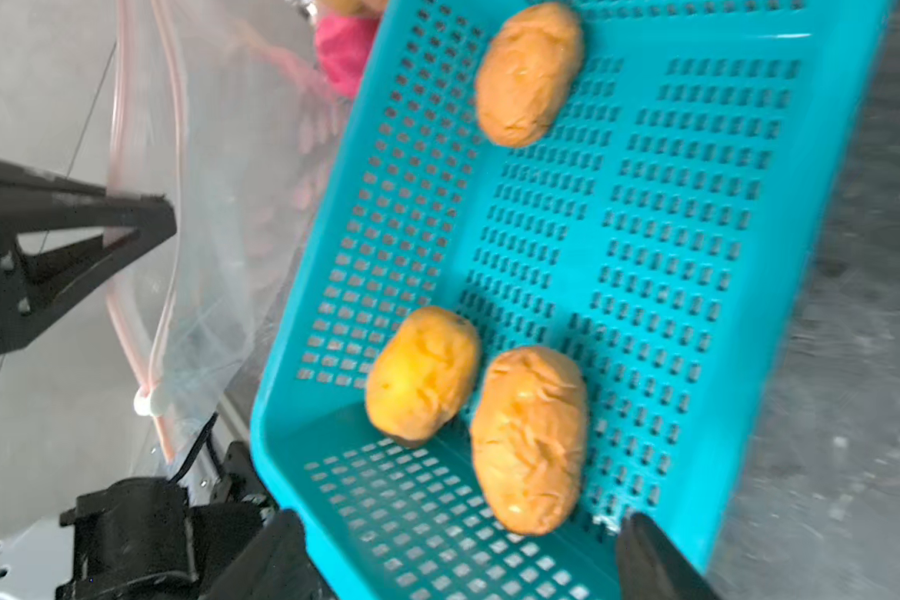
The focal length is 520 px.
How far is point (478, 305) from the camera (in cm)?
36.3
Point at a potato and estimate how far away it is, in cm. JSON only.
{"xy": [528, 428], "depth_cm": 26.0}
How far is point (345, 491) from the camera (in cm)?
29.9
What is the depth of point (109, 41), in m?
0.548
